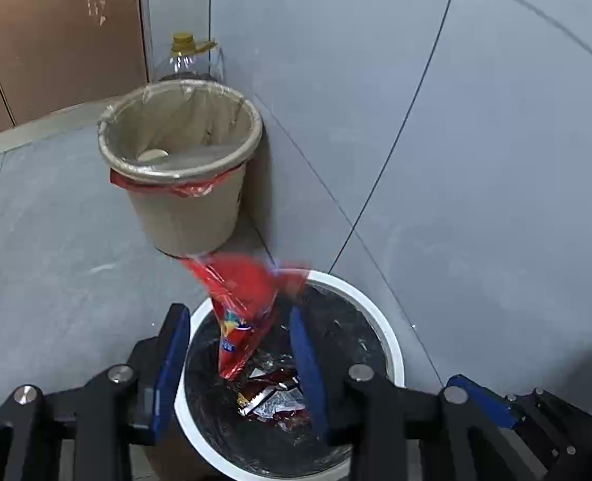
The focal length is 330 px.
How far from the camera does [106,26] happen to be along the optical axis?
2.017ft

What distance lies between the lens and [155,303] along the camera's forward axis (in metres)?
0.59

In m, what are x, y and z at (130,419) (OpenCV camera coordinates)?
(-0.037, 0.043, 0.061)

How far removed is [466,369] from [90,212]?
793mm

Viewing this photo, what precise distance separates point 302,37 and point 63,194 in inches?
27.91

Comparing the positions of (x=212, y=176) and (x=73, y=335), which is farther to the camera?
(x=73, y=335)

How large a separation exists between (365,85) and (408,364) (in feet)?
1.01

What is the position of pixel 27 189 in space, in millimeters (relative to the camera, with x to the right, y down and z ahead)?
(-725, -136, 661)

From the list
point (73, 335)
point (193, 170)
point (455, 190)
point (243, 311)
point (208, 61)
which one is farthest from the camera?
point (208, 61)

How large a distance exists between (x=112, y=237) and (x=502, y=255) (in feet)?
2.34

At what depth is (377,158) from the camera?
12.38 inches

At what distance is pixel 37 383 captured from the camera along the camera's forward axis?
0.43m

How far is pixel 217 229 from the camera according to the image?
611 mm

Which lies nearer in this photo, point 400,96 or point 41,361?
point 400,96

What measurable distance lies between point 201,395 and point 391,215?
11.03 inches

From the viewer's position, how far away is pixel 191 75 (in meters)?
0.60

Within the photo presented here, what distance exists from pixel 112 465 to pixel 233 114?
0.60 m

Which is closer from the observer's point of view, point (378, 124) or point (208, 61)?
point (378, 124)

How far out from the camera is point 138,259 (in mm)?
632

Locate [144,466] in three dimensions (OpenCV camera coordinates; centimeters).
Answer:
(-23.8, 39.6, 41.5)

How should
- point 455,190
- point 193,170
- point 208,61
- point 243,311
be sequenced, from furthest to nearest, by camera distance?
point 208,61 → point 193,170 → point 455,190 → point 243,311

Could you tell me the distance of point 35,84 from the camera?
24.32 inches

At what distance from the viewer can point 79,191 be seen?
2.280 ft
